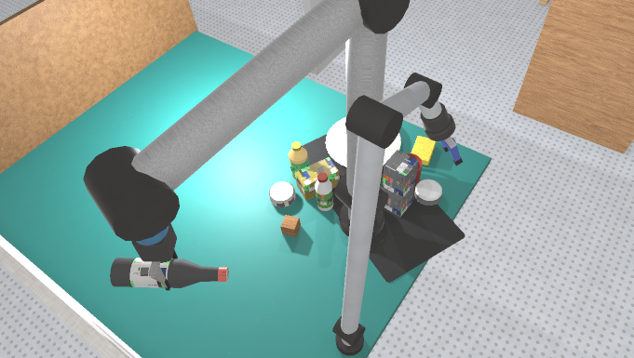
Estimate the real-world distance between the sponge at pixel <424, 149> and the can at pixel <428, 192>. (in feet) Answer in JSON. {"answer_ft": 0.6}
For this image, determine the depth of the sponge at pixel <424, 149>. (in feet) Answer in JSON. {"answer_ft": 5.1}
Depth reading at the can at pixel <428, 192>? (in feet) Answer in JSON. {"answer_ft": 4.8}
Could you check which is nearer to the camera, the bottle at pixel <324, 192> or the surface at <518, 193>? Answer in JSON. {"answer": "bottle at pixel <324, 192>"}
